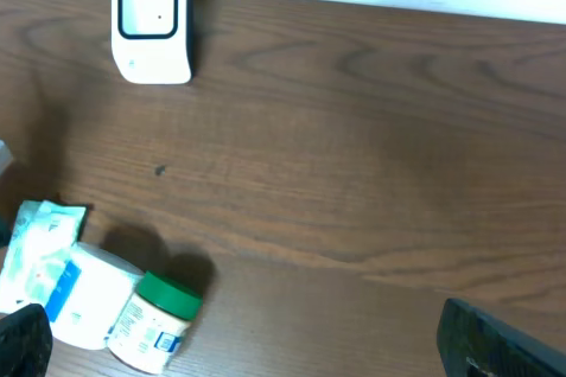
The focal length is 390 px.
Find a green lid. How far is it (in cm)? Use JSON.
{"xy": [167, 295], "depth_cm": 37.5}
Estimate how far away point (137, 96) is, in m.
0.50
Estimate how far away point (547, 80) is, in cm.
45.5
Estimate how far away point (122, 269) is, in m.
0.38
